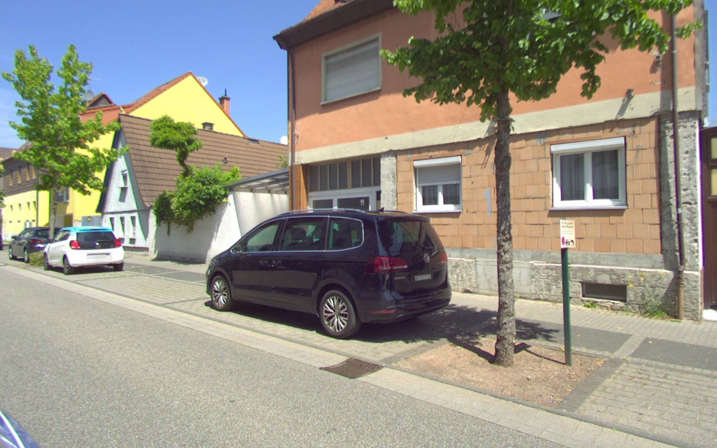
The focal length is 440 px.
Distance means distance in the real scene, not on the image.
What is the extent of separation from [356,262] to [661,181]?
5385 mm

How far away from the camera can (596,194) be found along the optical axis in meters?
8.15

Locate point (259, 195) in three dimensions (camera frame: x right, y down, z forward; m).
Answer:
(-3.64, -1.02, 16.33)

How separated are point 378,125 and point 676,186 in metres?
6.36

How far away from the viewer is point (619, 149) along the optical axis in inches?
303

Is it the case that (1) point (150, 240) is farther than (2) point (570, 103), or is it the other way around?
(1) point (150, 240)

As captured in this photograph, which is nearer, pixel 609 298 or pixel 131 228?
pixel 609 298

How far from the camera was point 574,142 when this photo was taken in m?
8.07

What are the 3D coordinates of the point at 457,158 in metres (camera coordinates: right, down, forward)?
(2.17, -1.39, 9.63)

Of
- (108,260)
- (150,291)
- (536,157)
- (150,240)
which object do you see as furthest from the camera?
(150,240)

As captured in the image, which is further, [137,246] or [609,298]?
[137,246]

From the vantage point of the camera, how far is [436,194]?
414 inches

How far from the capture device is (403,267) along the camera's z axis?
5.62 metres

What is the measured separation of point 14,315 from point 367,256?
20.8 feet

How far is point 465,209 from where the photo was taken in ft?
31.2

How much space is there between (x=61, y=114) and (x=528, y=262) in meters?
18.0

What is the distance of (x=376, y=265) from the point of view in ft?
17.8

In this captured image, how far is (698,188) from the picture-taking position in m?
6.92

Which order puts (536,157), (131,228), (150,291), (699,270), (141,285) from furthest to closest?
(131,228) > (141,285) > (150,291) > (536,157) > (699,270)

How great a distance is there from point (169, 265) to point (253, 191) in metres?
4.69

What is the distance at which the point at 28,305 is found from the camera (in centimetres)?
865

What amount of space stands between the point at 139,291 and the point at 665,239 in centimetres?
1102

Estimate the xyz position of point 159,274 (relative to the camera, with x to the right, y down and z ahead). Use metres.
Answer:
(-6.38, 1.58, 14.30)
